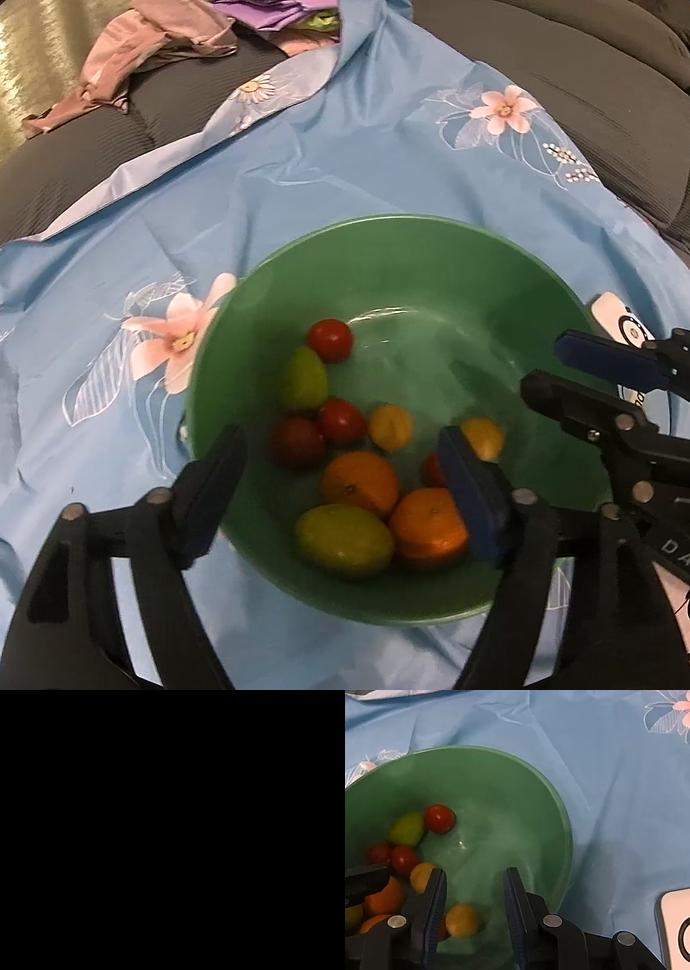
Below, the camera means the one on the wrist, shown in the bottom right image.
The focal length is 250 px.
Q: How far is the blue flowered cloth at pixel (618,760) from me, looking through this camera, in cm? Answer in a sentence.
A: The blue flowered cloth at pixel (618,760) sits 31.4 cm from the camera.
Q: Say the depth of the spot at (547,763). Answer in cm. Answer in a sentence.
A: The depth of the spot at (547,763) is 30.8 cm.
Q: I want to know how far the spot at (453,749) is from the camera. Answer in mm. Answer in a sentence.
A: Seen from the camera, the spot at (453,749) lies at a depth of 205 mm.
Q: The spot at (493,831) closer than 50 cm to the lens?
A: yes
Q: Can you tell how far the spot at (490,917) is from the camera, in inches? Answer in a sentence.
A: The spot at (490,917) sits 7.2 in from the camera.
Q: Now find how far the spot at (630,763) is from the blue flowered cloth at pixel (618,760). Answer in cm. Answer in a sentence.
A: The vector from the blue flowered cloth at pixel (618,760) to the spot at (630,763) has a length of 1.7 cm.
